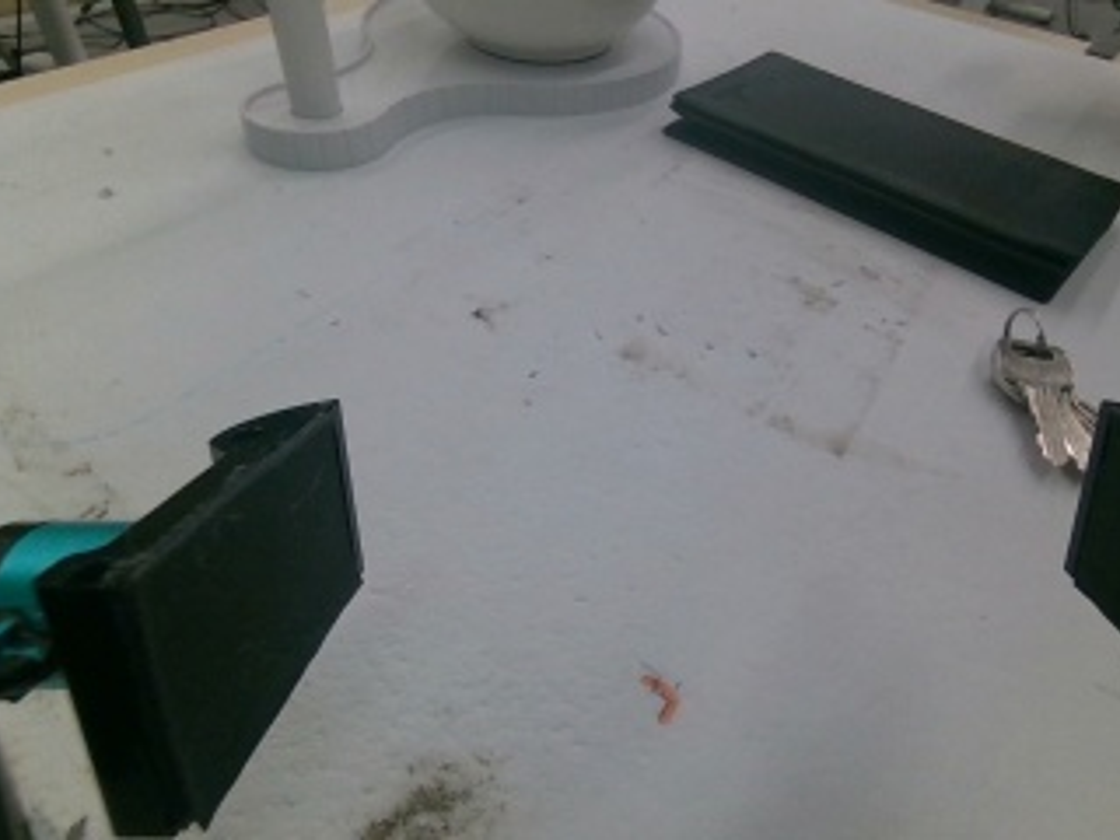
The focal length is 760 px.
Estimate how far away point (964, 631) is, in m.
0.179
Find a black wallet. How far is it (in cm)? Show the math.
Location: (985, 201)
Edge pixels: (684, 92), (1089, 246)
Size in the image = √((1089 - 684)² + (246 - 92)²) = 433 px
Real size ≈ 18.5 cm
Distance from the camera = focal length × real size / size in the image = 760 × 18.5 / 433 = 32.5 cm
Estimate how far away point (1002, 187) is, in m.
0.315
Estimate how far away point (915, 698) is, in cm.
16.5
